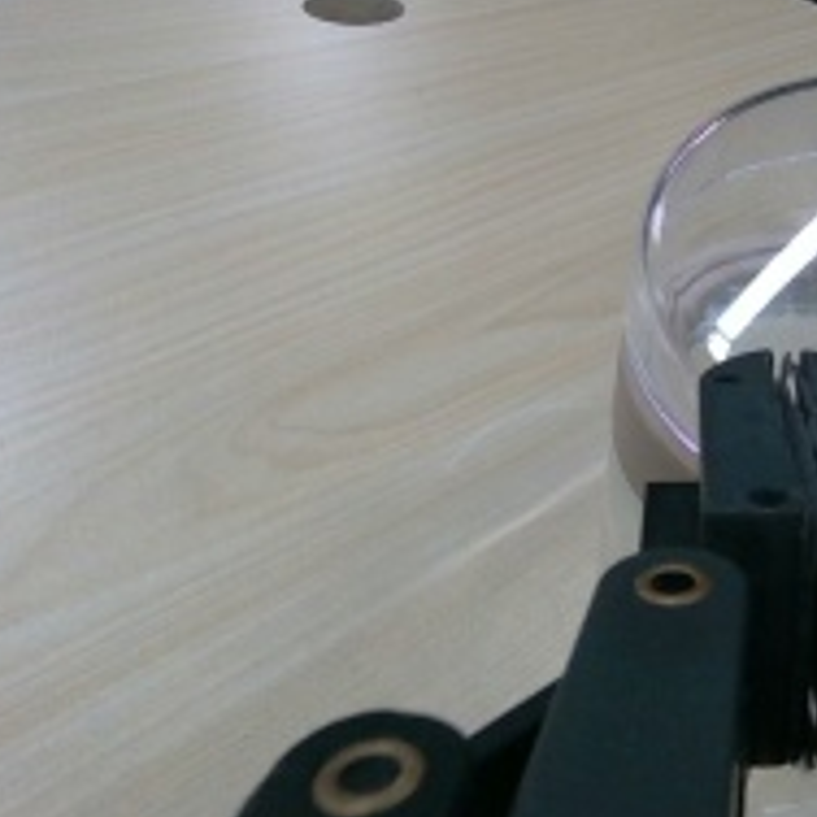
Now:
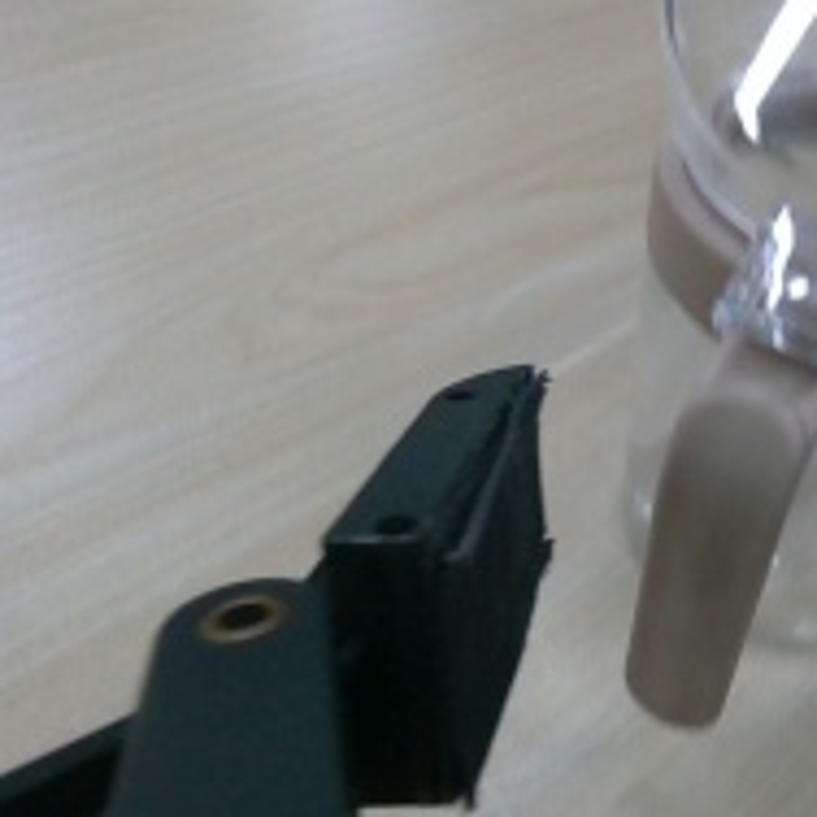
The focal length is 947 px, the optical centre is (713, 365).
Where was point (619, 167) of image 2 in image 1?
[590, 296]
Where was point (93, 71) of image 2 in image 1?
[57, 198]
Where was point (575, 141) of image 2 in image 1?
[546, 268]
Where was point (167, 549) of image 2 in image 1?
[103, 736]
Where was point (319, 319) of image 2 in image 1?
[277, 468]
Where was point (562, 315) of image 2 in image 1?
[529, 459]
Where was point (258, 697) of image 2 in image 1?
on the gripper
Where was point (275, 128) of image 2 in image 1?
[241, 257]
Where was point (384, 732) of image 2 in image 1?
on the gripper
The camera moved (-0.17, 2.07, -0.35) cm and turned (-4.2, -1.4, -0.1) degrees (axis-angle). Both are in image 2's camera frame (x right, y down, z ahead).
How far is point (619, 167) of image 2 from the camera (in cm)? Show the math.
In image 1: (590, 296)
Lens distortion: small
Corrected for the turn = (590, 296) rotated by (4.2, 1.4, 0.1) degrees = (613, 226)
Shift in y = 226 - 167 = 59 px
Pixels from centre = 226 - 365 = -139 px
Depth = (focal length × move down - pixels from centre × move ahead) / shift = (947 × 2.07 - (-139) × (-0.35)) / 59 = (1960.29 - 48.65) / 59 = 1911.64 / 59 = 32.4 cm
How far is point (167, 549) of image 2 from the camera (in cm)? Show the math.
In image 1: (103, 736)
Lens distortion: small
Corrected for the turn = (103, 736) rotated by (4.2, 1.4, 0.1) degrees = (149, 652)
Shift in y = 652 - 549 = 103 px
Pixels from centre = 652 - 365 = 287 px
Depth = (focal length × move down - pixels from centre × move ahead) / shift = (947 × 2.07 - 287 × (-0.35)) / 103 = (1960.29 - (-100.45)) / 103 = 2060.74 / 103 = 20.0 cm
